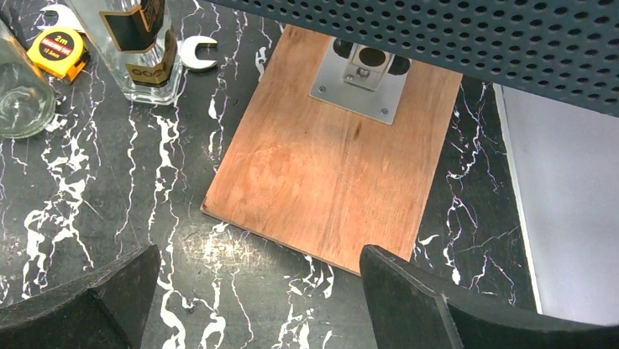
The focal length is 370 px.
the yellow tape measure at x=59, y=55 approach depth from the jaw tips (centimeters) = 31.7
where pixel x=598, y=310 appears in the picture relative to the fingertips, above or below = below
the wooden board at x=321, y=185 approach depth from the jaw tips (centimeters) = 18.5
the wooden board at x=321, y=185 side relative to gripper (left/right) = right
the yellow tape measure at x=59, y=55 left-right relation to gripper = left
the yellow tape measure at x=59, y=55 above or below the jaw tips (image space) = above
